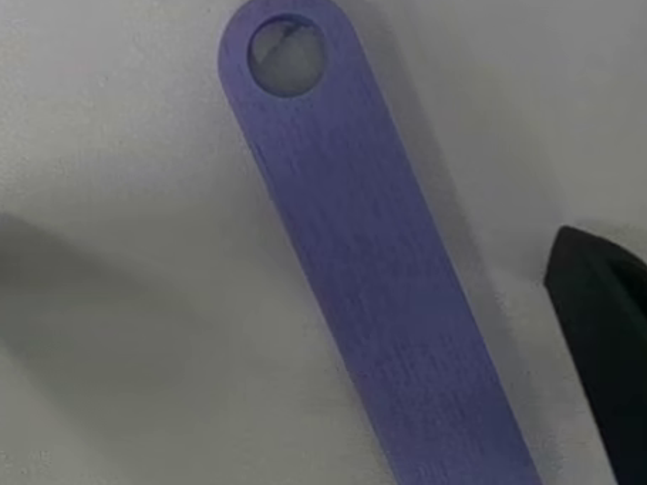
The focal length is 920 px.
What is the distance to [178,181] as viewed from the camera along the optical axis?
0.125 metres

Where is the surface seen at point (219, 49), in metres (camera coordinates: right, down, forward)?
(-0.014, -0.025, 0.119)

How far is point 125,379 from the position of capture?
127 mm

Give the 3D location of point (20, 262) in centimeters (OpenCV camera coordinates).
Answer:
(-4.2, 0.3, 12.3)

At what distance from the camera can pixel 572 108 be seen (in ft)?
0.435

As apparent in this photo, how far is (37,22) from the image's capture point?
0.121 metres

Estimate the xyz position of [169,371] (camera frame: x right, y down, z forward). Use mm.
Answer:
(-22, 18, 128)

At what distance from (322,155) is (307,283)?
1.9 centimetres

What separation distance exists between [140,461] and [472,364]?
0.159 ft

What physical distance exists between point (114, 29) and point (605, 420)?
7.9 centimetres

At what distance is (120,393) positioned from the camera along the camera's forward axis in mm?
127

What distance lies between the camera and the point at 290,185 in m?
0.121

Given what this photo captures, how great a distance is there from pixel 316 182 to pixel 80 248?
0.111 feet

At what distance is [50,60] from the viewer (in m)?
0.121

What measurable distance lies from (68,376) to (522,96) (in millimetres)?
74

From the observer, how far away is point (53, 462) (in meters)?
0.127

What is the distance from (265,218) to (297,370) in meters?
0.022

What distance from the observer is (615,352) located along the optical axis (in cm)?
10.6
